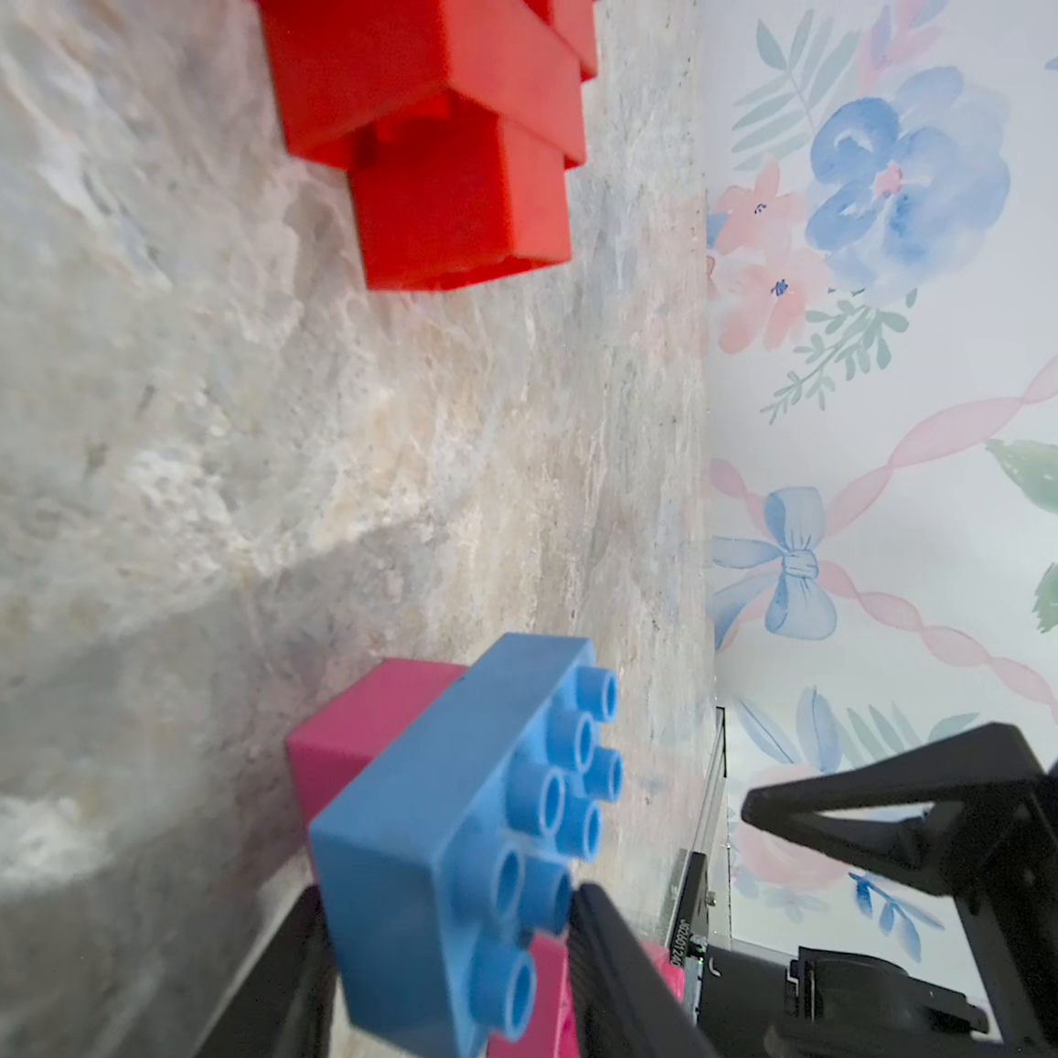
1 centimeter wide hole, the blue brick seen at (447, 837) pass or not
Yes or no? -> No
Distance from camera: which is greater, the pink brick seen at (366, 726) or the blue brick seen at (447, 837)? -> The pink brick
